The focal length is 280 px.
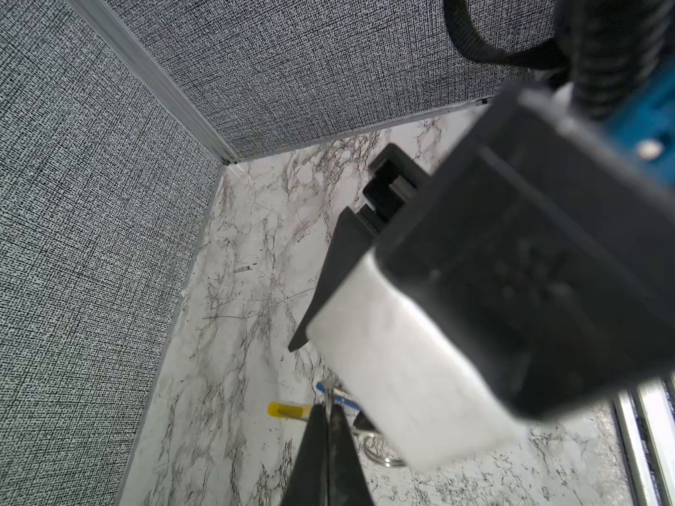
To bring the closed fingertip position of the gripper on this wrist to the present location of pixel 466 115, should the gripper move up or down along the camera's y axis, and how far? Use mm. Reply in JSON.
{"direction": "up", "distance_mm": 295}

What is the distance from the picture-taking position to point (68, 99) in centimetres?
48.1

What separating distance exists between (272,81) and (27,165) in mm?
452

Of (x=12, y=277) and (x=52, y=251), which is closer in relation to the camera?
(x=12, y=277)

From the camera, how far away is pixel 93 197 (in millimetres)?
509

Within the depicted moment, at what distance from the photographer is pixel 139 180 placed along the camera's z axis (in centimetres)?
59.0

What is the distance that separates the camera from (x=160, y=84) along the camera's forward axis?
62.6cm

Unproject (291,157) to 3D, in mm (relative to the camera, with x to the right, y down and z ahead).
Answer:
(-110, -212, 679)

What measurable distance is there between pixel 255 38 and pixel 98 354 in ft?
2.063

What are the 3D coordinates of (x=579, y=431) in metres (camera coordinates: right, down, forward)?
(0.264, 0.184, 0.318)

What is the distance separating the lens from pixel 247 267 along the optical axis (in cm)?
58.5

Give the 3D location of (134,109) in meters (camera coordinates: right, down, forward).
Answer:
(-0.433, -0.285, 0.588)

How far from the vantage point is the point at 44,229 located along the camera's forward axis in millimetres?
440

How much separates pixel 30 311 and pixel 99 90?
1.291 ft

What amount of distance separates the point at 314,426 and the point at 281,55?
2.130ft

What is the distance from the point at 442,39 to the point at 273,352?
1.968ft

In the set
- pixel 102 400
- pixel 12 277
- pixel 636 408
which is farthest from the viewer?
pixel 102 400

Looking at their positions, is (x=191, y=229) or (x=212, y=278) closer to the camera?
(x=212, y=278)

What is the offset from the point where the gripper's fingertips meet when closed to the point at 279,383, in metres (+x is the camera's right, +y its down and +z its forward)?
(-0.091, 0.149, 0.363)

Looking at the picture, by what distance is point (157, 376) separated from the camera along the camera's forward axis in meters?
0.563

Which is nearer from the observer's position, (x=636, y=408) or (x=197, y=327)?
(x=636, y=408)

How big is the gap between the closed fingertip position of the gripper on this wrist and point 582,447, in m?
0.375

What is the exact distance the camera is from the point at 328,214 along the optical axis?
567 mm

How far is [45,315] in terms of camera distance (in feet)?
1.423

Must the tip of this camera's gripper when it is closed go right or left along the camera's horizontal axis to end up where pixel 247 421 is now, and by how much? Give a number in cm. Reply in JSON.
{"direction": "left", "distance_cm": 14.2}

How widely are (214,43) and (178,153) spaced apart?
0.816 feet

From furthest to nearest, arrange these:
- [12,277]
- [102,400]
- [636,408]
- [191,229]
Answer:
[191,229] → [102,400] → [12,277] → [636,408]
